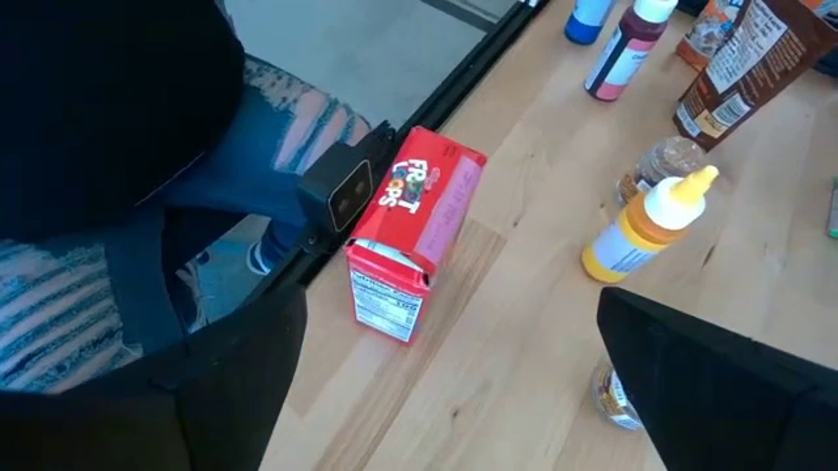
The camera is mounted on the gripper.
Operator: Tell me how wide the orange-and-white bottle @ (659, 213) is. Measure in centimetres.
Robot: Around 3.3 cm.
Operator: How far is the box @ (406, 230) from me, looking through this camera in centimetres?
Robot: Around 17.5 cm.
